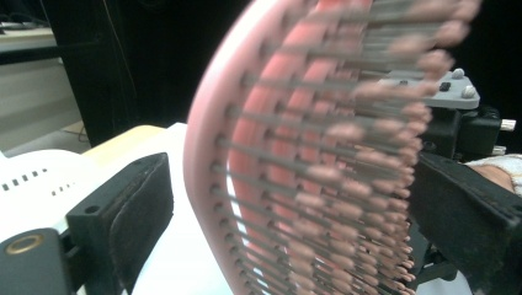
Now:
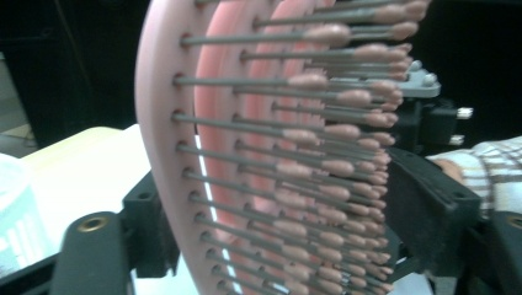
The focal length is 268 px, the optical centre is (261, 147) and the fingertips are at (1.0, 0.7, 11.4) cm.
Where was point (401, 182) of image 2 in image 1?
[442, 191]
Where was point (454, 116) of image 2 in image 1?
[498, 126]
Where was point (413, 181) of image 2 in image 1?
[460, 191]
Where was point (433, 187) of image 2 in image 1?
[487, 199]
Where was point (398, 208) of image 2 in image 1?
[438, 217]
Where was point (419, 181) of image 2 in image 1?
[468, 191]
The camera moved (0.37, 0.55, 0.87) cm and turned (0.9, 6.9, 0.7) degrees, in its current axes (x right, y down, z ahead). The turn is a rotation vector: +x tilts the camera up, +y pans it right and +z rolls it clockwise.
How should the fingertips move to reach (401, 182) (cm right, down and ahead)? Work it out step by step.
In image 1: (442, 191)
Lens distortion: small
With the camera's turn undone = (442, 191) rotated by (-0.9, -6.9, -0.7) degrees = (399, 190)
Parallax in y = 190 - 182 = 8 px, too small to triangulate
Depth by eye ≈ 8.7 cm
Right of the camera = (x - centre x) * depth / focal length = (401 - 261) * 8.7 / 268 = 4.5 cm
Down from the camera = (y - centre y) * depth / focal length = (182 - 147) * 8.7 / 268 = 1.1 cm
Offset = (right, down, depth) - fingertips = (4.5, 1.1, 8.7) - (1.0, 0.7, 11.4) = (3.5, 0.4, -2.7) cm
Between the fingers? maybe
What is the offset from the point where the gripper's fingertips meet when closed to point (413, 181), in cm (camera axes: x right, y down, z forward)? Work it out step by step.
In image 1: (460, 191)
Lens distortion: small
With the camera's turn undone = (460, 191) rotated by (-0.9, -6.9, -0.7) degrees = (415, 190)
Parallax in y = 190 - 181 = 9 px, too small to triangulate
Depth by eye ≈ 8.3 cm
Right of the camera = (x - centre x) * depth / focal length = (413 - 261) * 8.3 / 268 = 4.7 cm
Down from the camera = (y - centre y) * depth / focal length = (181 - 147) * 8.3 / 268 = 1.1 cm
Offset = (right, down, depth) - fingertips = (4.7, 1.1, 8.3) - (1.0, 0.7, 11.4) = (3.7, 0.4, -3.1) cm
Between the fingers? maybe
